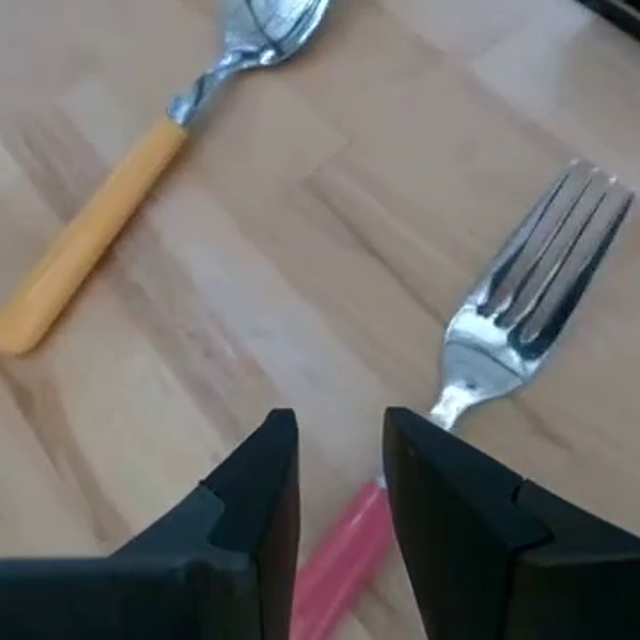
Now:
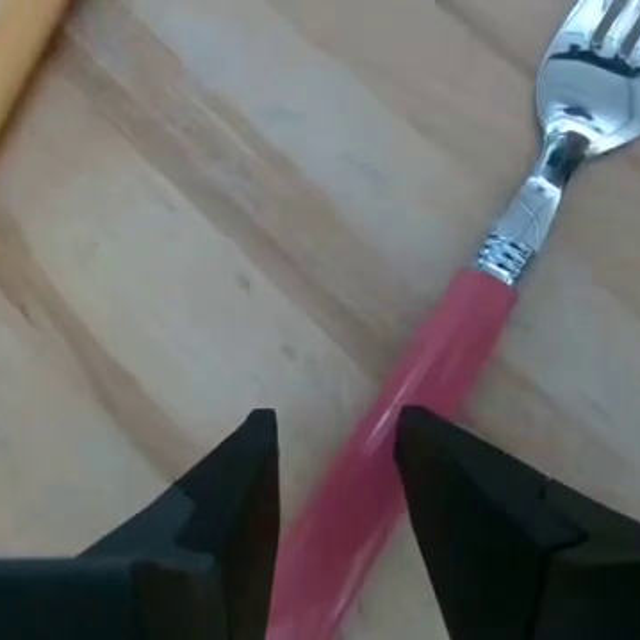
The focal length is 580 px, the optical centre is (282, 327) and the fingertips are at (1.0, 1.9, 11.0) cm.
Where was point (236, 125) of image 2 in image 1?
[226, 335]
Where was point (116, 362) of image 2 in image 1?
[110, 504]
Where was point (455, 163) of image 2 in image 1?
[381, 383]
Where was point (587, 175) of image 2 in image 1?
[477, 407]
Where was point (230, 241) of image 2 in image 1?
[208, 422]
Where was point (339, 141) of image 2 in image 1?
[298, 357]
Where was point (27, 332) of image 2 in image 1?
[51, 476]
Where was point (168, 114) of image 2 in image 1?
[178, 321]
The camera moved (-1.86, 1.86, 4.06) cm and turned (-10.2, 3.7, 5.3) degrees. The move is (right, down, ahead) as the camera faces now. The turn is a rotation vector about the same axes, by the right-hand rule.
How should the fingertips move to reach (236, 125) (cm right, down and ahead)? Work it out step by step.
In image 1: (226, 335)
Lens distortion: small
With the camera's turn undone = (226, 335) rotated by (10.2, -3.7, -5.3) degrees = (183, 238)
Parallax in y = 238 - 125 = 113 px
Pixels from centre = 238 - 327 = -89 px
Depth = (focal length * move down - pixels from centre * move ahead) / parallax = (580 * 1.86 - (-89) * 4.06) / 113 = (1078.8 - (-361.34)) / 113 = 1440.14 / 113 = 12.7 cm
Right of the camera = (x - centre x) * depth / focal length = (236 - 282) * 12.7 / 580 = -1.0 cm
Down from the camera = (y - centre y) * depth / focal length = (125 - 327) * 12.7 / 580 = -4.4 cm
From the fingertips = (right, down, depth) - fingertips = (-1.0, -4.4, 12.7) - (1.0, 1.9, 11.0) = (-2.0, -6.3, 1.7) cm
Between the fingers? no
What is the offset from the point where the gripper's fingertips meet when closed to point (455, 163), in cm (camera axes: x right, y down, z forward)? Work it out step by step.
In image 1: (381, 383)
Lens distortion: small
With the camera's turn undone = (381, 383) rotated by (10.2, -3.7, -5.3) degrees = (343, 272)
Parallax in x = 343 - 455 = -112 px
Pixels from centre = 343 - 282 = 61 px
Depth = (focal length * move right - pixels from centre * move ahead) / parallax = (580 * (-1.86) - 61 * 4.06) / (-112) = (-1078.8 - 247.66) / (-112) = -1326.46 / (-112) = 11.8 cm
Right of the camera = (x - centre x) * depth / focal length = (455 - 282) * 11.8 / 580 = 3.5 cm
Down from the camera = (y - centre y) * depth / focal length = (163 - 327) * 11.8 / 580 = -3.3 cm
From the fingertips = (right, down, depth) - fingertips = (3.5, -3.3, 11.8) - (1.0, 1.9, 11.0) = (2.5, -5.2, 0.8) cm
Between the fingers? no
